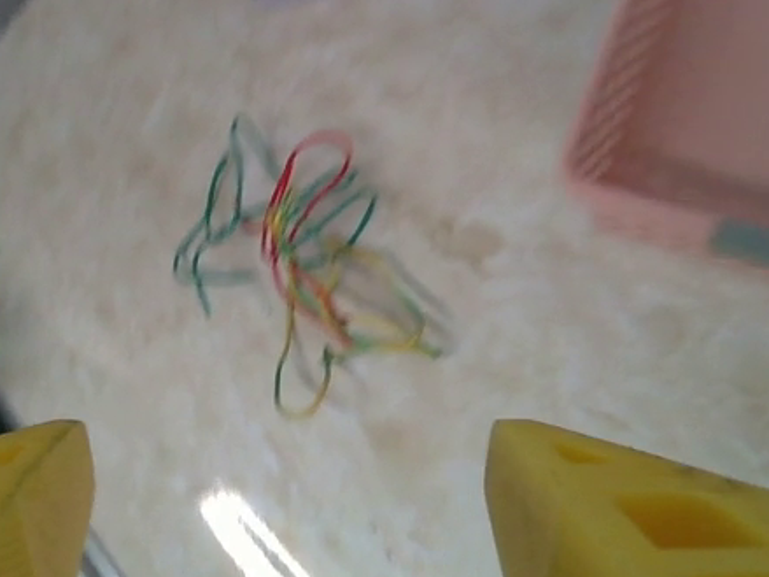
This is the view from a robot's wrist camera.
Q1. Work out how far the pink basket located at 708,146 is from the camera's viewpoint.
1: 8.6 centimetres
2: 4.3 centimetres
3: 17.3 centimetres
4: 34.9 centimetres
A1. 4

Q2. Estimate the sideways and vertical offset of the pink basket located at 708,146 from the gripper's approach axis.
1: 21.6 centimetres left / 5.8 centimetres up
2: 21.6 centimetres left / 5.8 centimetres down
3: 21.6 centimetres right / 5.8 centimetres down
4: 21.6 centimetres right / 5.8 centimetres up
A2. 3

